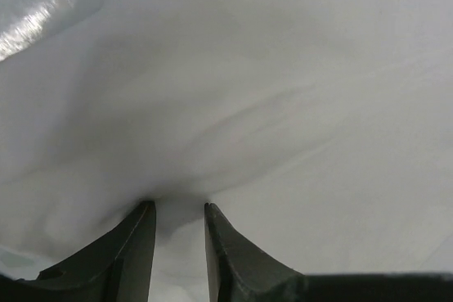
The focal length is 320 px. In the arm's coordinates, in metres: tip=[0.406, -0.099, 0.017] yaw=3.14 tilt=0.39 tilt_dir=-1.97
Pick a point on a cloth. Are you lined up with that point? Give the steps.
Cloth: pixel (275, 88)
Spot straight below the gripper: (178, 203)
Gap right in the picture ≈ 0.043 m
Gap up in the picture ≈ 0.053 m
Picture right, in the arm's axes = (cos(yaw), sin(yaw)) = (cos(3.14), sin(3.14)) = (-1.000, 0.002)
Picture up, in the arm's axes = (-sin(yaw), cos(yaw)) = (-0.002, -1.000)
Move = gap right × picture right + gap up × picture up = 0.043 × (-1.000, 0.002) + 0.053 × (-0.002, -1.000) = (-0.043, -0.053) m
Target = tip + move = (0.406, -0.099) + (-0.043, -0.053) = (0.363, -0.152) m
Length of the move = √((-0.043)² + (-0.053)²) = 0.068 m
Lined up (within 0.02 m)? 0.068 ≥ 0.02, so no
